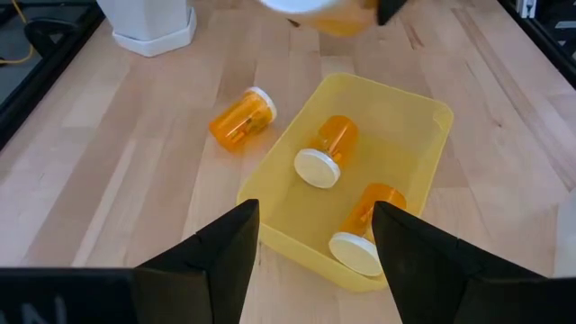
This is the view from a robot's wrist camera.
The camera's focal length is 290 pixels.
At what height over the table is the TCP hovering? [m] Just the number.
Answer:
0.16
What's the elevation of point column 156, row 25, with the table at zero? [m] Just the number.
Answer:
0.04
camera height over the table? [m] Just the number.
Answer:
0.26
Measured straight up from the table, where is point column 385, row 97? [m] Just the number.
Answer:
0.06
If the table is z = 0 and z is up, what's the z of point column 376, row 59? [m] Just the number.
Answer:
0.00
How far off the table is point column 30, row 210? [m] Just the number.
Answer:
0.00
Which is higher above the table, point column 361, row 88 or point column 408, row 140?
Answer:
point column 361, row 88
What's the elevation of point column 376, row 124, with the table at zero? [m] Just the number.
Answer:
0.02
